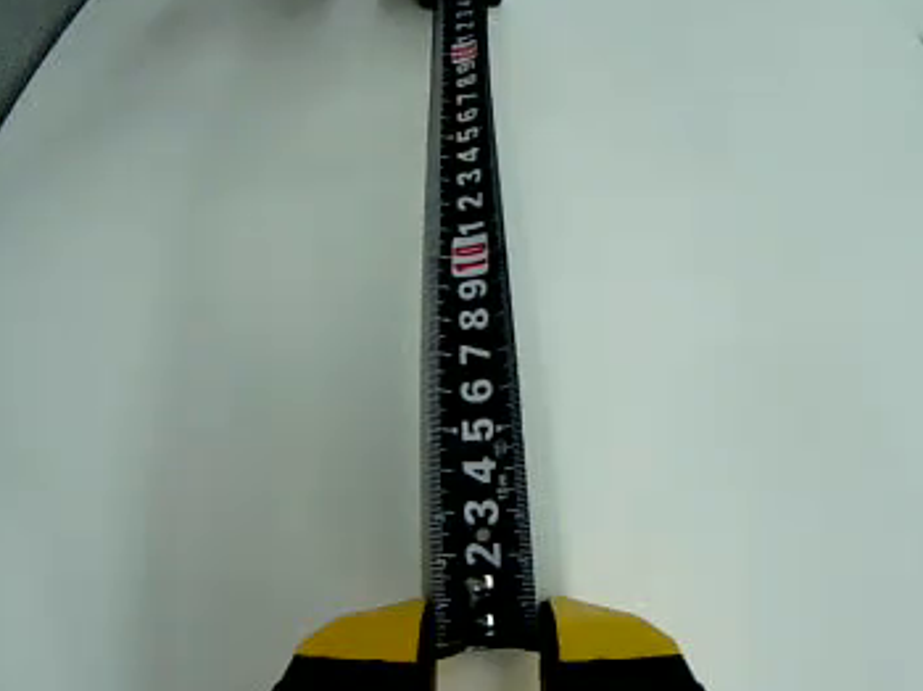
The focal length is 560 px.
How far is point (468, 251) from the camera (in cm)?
15.6
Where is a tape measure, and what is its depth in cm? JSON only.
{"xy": [478, 560], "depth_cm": 11.5}
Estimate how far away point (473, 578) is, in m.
0.113
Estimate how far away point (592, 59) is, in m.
0.208
